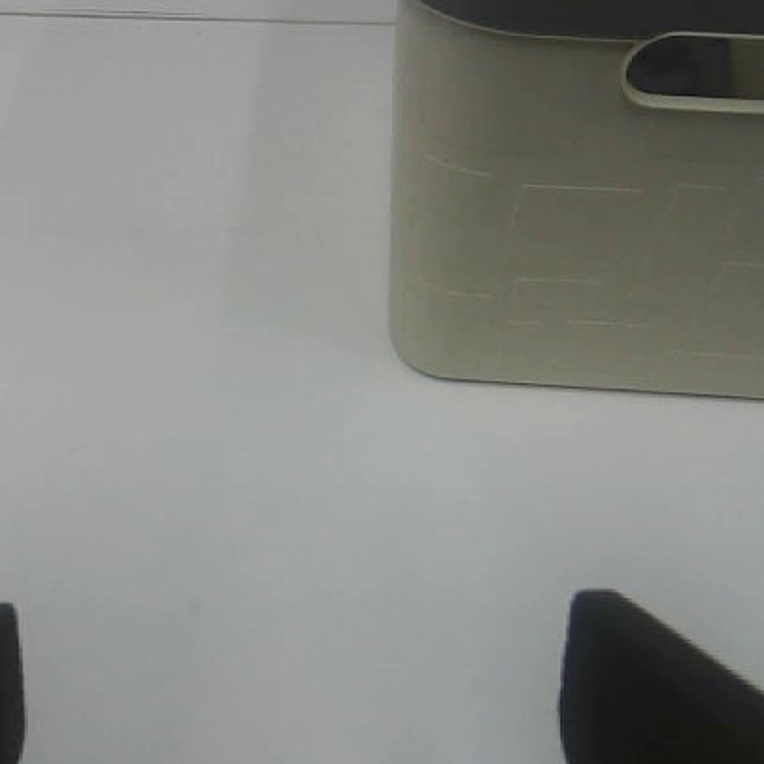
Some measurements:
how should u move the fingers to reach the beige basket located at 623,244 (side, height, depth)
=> Move the gripper 0.142 m to the right, 0.002 m up and 0.280 m forward.
